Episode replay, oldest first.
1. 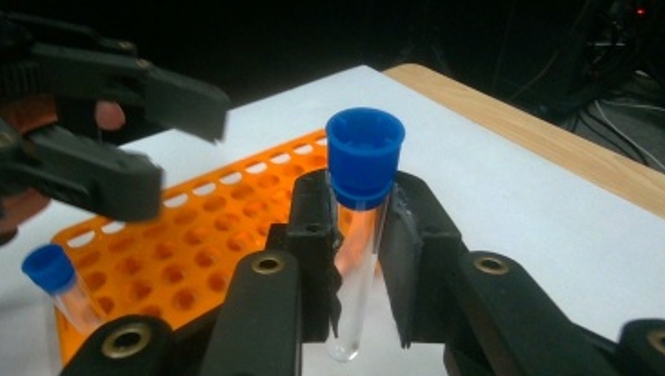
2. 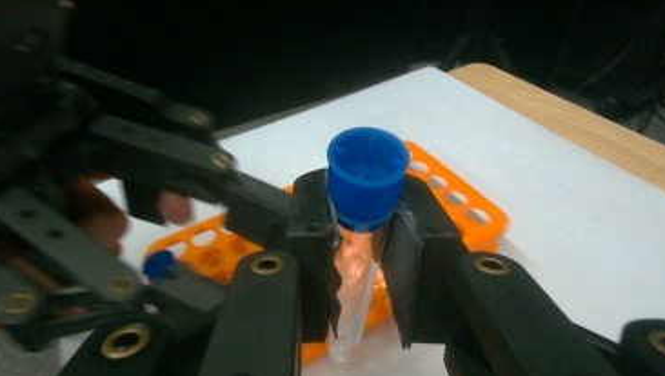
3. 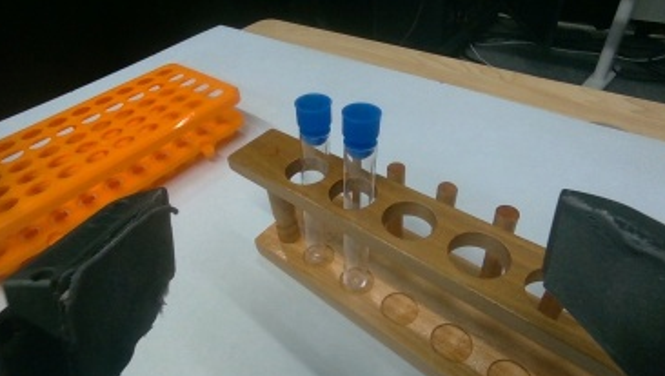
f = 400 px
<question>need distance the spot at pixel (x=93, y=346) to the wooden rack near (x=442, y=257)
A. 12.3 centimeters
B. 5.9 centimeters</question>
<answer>A.</answer>
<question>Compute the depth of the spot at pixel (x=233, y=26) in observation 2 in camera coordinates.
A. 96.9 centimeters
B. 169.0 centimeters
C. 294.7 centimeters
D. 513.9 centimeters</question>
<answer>A.</answer>
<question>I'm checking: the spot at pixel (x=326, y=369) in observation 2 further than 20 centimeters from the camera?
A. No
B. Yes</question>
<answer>B.</answer>
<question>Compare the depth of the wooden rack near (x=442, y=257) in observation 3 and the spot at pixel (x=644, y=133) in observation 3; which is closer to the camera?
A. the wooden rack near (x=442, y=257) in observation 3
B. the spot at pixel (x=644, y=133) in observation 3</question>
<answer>A.</answer>
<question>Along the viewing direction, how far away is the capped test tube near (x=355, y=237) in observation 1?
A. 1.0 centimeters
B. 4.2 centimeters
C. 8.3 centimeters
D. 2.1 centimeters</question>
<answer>C.</answer>
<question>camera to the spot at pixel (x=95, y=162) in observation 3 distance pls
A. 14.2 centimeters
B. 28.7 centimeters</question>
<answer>B.</answer>
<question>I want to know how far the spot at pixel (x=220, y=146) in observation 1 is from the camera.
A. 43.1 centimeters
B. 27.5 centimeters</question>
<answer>A.</answer>
